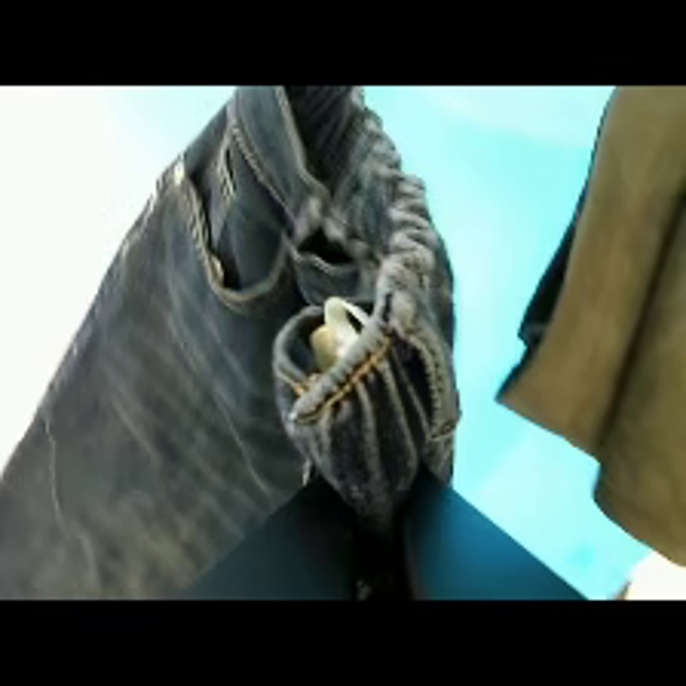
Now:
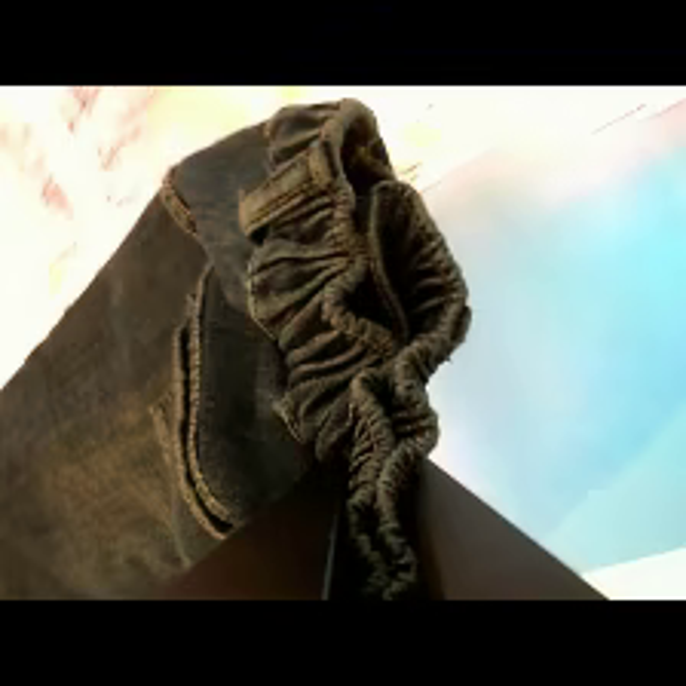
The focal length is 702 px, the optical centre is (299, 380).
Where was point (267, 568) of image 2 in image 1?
on the gripper
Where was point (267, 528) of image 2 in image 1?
on the gripper
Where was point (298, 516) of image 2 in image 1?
on the gripper
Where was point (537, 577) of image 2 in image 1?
on the gripper
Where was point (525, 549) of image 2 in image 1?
on the gripper
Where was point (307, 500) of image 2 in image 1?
on the gripper
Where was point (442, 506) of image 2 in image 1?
on the gripper
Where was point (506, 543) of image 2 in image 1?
on the gripper
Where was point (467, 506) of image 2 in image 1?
on the gripper
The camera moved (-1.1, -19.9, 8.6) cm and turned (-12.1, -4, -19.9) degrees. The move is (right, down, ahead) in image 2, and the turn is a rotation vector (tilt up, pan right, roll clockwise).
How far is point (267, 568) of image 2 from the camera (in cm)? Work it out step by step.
In image 1: it moves with the camera, so can't triangulate
Depth ≈ 10.7 cm
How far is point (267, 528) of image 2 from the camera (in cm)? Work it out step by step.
In image 1: it moves with the camera, so can't triangulate
Depth ≈ 12.1 cm
